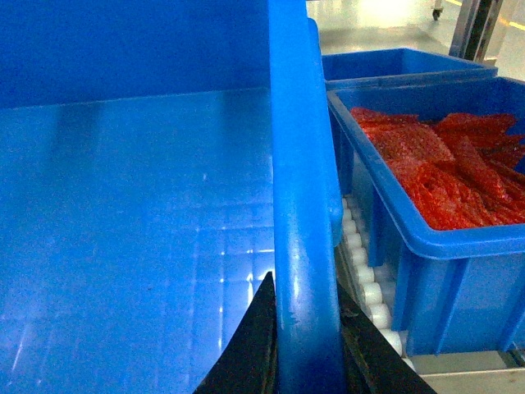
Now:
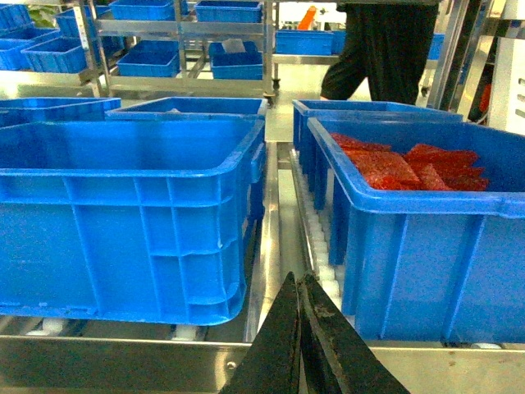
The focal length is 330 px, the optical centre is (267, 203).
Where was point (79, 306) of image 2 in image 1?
hidden
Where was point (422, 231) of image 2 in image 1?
[484, 265]
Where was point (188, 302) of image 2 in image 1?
hidden
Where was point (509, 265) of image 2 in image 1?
out of view
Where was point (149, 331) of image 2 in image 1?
hidden
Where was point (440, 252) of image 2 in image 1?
[501, 281]
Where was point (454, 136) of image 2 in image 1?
[488, 93]
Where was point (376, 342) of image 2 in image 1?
[429, 356]
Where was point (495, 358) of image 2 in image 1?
out of view
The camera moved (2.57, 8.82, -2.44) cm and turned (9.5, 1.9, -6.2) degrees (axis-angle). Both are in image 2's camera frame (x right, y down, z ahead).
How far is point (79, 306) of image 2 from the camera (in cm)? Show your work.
In image 1: hidden, so can't triangulate
Estimated depth: about 34.0 cm
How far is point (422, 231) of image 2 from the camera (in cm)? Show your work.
In image 1: (484, 265)
Lens distortion: small
With the camera's turn undone = (484, 265) rotated by (-9.5, -1.9, 6.2) degrees = (468, 346)
Disparity in y = 346 - 231 = 115 px
Pixels from centre = 346 - 203 = 143 px
Depth = (focal length * move down - pixels from centre * move ahead) / disparity = (330 * 8.82 - 143 * (-2.44)) / 115 = (2910.6 - (-348.92)) / 115 = 3259.52 / 115 = 28.3 cm
